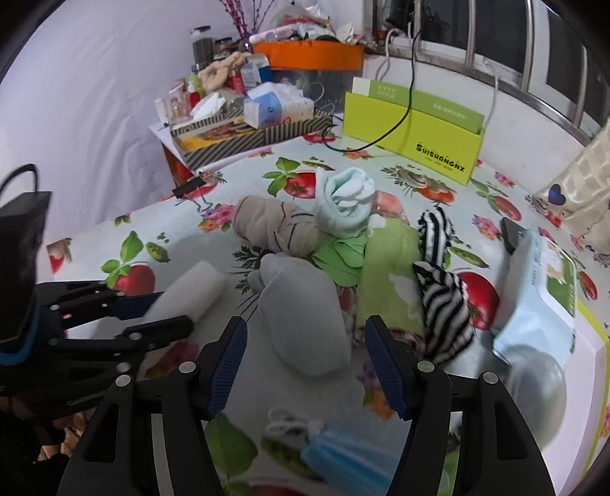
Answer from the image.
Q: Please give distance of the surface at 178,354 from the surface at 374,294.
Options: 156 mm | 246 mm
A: 156 mm
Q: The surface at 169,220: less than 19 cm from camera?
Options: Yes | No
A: No
